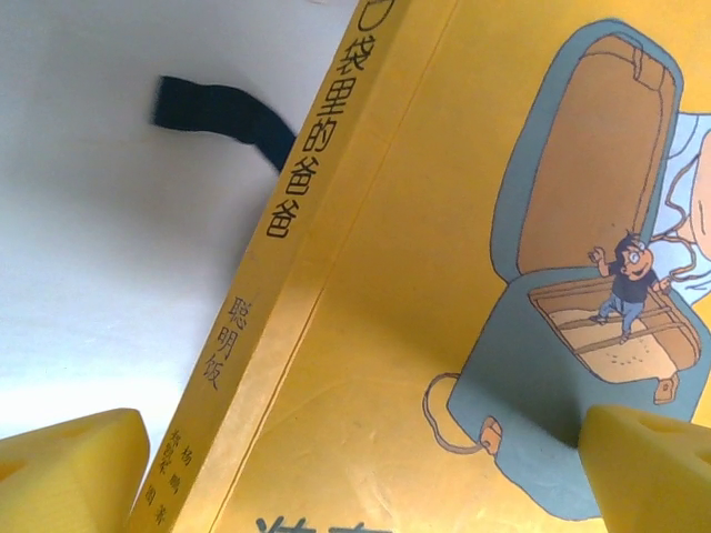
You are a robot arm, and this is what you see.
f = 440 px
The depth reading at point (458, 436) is 9.3 cm.
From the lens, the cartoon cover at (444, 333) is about 9.1 cm away.
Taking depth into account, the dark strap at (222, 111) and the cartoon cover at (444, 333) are 20.4 cm apart.
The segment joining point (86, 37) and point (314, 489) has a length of 21.3 cm.
